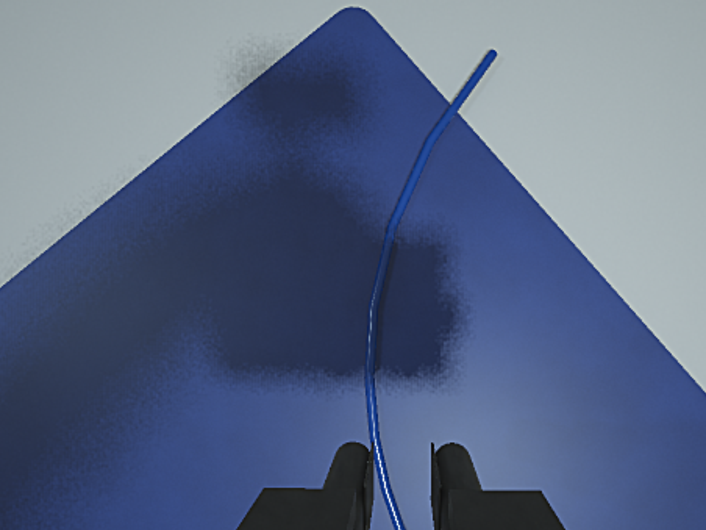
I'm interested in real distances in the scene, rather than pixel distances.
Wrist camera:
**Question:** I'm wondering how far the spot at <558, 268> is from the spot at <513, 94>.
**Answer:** 10.1 cm

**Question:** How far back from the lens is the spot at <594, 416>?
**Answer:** 23.5 cm

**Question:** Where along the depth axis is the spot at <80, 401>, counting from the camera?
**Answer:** 26.5 cm

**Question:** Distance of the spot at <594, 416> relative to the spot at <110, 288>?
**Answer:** 26.9 cm

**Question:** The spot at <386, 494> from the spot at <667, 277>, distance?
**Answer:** 19.1 cm

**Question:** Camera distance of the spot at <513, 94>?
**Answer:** 26.5 cm

